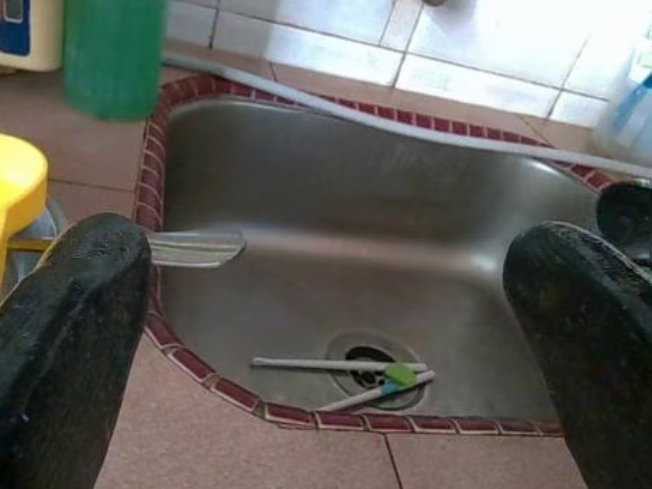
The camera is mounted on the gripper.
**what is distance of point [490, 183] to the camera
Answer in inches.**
22.0 in

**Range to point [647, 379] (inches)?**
2.8 in

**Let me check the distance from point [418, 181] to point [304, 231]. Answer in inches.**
4.7 in

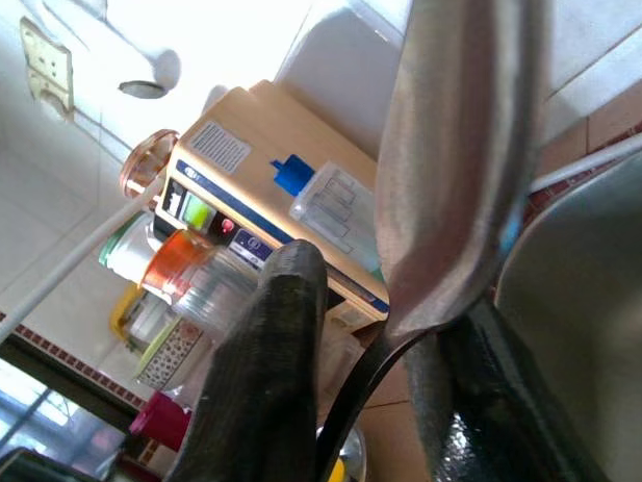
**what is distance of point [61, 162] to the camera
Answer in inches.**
36.2 in

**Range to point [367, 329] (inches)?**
18.9 in

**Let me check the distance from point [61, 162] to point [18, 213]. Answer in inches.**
5.9 in

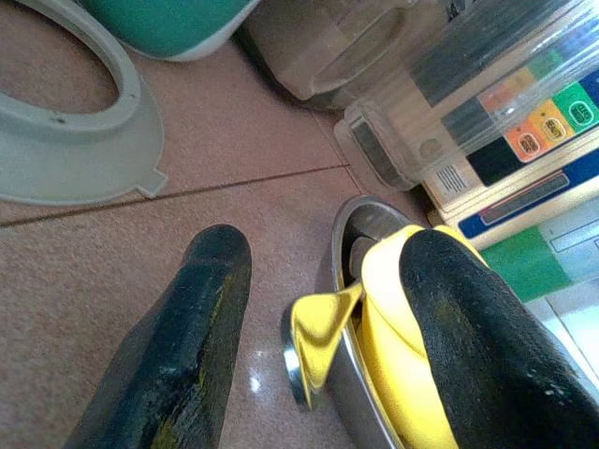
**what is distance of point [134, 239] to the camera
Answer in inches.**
4.8 in

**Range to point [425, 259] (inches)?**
3.5 in

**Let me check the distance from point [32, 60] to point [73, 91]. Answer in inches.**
0.6 in

